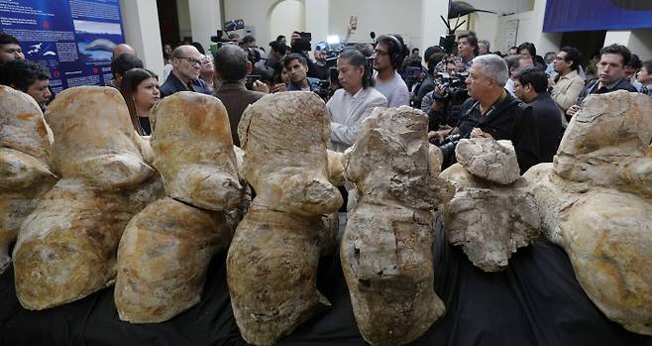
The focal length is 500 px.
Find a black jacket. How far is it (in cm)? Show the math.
Pixel: (505, 126)
Opposite edges: (464, 103), (538, 145)
Apparent span = sqrt((538 - 464)^2 + (145 - 103)^2) = 85 px
Physical span: about 44.4 cm
Distance from the camera = focal length * physical span / apparent span = 500 * 44.4 / 85 = 261.2 cm
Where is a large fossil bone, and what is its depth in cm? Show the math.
Pixel: (180, 215)
Opposite edges: (151, 322), (210, 96)
Apparent span = sqrt((210 - 151)^2 + (322 - 96)^2) = 234 px
Physical span: about 81.1 cm
Distance from the camera = focal length * physical span / apparent span = 500 * 81.1 / 234 = 173.3 cm
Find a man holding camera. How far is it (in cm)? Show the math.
Pixel: (495, 112)
Opposite edges: (469, 70), (531, 166)
Apparent span = sqrt((531 - 469)^2 + (166 - 70)^2) = 114 px
Physical span: about 59.6 cm
Distance from the camera = focal length * physical span / apparent span = 500 * 59.6 / 114 = 261.4 cm
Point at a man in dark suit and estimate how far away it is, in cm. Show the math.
Pixel: (235, 84)
Opposite edges: (230, 45), (239, 146)
Apparent span = sqrt((239 - 230)^2 + (146 - 45)^2) = 101 px
Physical span: about 57.3 cm
Distance from the camera = focal length * physical span / apparent span = 500 * 57.3 / 101 = 283.7 cm
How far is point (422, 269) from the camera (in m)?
1.53
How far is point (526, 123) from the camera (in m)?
2.60
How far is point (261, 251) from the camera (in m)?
1.60
